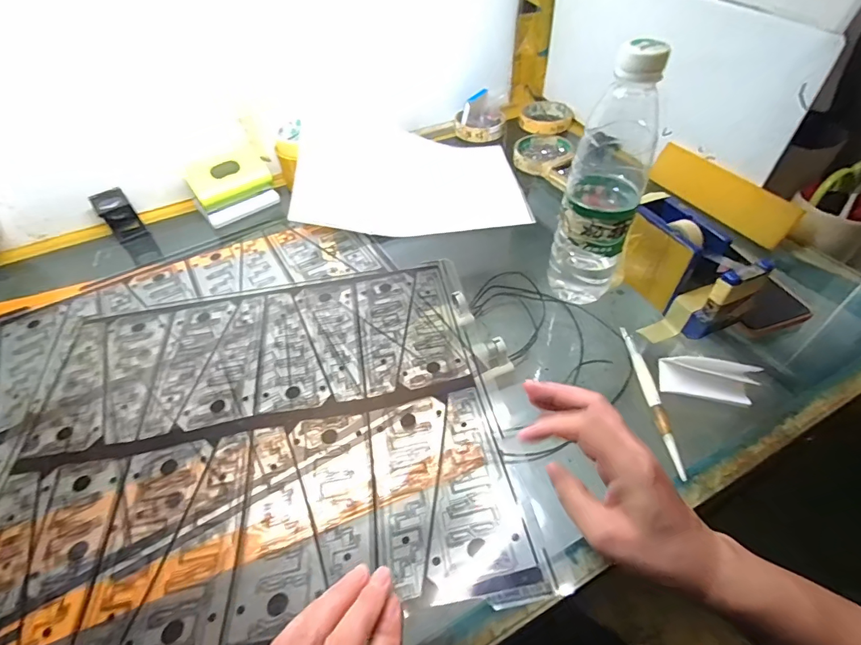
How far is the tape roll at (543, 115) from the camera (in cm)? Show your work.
Opposite edges: (518, 117), (574, 117)
Actual size parallel to the image plane ≈ 9.6 cm
Size in pixels = 574 - 518 = 56 px
Focal length ≈ 430 px
Distance = focal length * actual size / size in pixels = 430 * 9.6 / 56 = 73.7 cm
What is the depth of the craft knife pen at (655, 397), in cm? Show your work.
Opposite edges: (625, 329), (686, 482)
Actual size parallel to the image plane ≈ 14.1 cm
Size in pixels = sqrt((686 - 625)^2 + (482 - 329)^2) = 165 px
Distance = focal length * actual size / size in pixels = 430 * 14.1 / 165 = 36.7 cm
